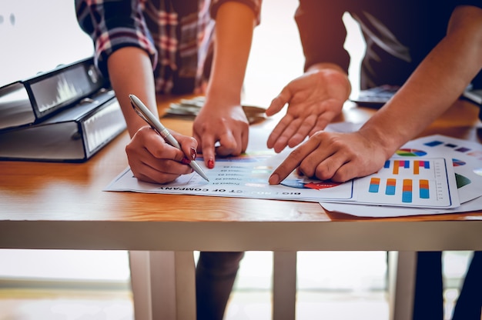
* **front-most of the silver pen at (161, 129), point (122, 7):** silver pen at (161, 129)
* **depth of point (38, 107) (centimeters):** 90.5
* **point (223, 145) depth value (centimeters):** 89.8
* **point (124, 1) depth value (centimeters):** 102.3
